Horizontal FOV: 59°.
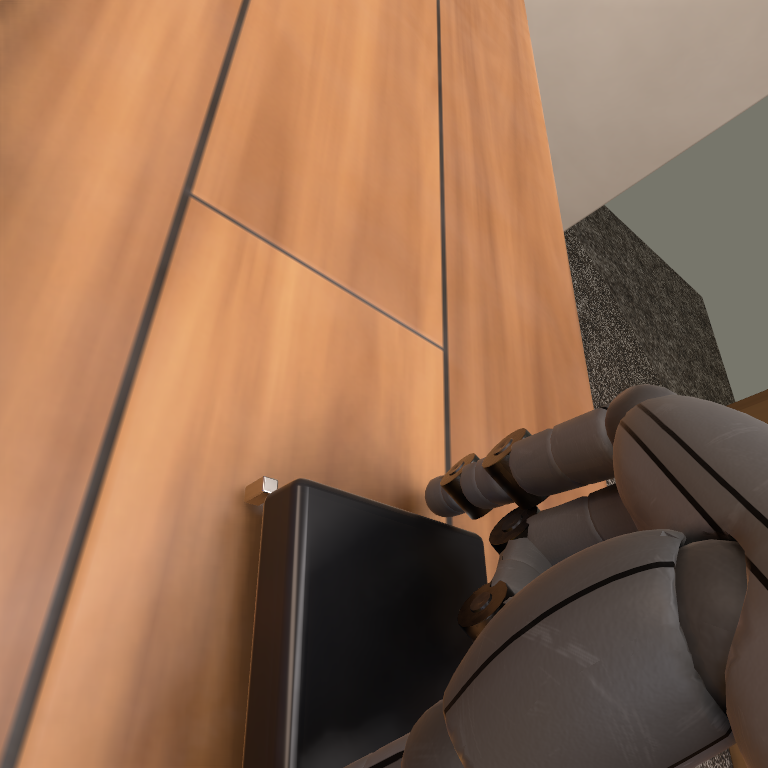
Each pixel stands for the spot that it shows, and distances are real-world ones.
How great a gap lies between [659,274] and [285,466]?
3.18m

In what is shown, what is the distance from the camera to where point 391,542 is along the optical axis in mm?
151

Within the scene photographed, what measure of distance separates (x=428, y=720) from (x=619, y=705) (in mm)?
29

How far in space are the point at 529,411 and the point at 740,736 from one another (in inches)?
7.67

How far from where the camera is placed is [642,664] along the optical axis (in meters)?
0.07

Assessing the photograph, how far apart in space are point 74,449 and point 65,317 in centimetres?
3.0

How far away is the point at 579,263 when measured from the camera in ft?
7.98

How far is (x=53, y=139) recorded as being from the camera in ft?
0.53

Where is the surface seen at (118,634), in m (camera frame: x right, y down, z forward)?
(-0.049, 0.046, 0.123)

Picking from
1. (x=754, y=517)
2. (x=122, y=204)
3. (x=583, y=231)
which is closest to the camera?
(x=754, y=517)

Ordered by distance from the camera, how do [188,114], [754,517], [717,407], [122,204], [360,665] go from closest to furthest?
[754,517], [717,407], [360,665], [122,204], [188,114]

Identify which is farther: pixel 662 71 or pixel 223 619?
pixel 662 71

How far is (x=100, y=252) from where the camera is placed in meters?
0.16

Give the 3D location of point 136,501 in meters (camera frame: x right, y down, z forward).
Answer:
(-0.050, 0.024, 0.136)

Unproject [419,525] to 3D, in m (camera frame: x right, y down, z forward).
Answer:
(0.008, 0.034, 0.160)

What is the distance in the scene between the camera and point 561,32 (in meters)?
1.11

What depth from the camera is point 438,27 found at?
361 mm

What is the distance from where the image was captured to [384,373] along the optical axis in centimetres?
20.7

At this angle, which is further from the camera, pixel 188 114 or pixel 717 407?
pixel 188 114

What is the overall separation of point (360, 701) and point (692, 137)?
1.38 metres

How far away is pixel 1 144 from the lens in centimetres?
15.0

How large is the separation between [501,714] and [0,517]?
92 mm

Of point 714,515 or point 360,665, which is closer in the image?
point 714,515
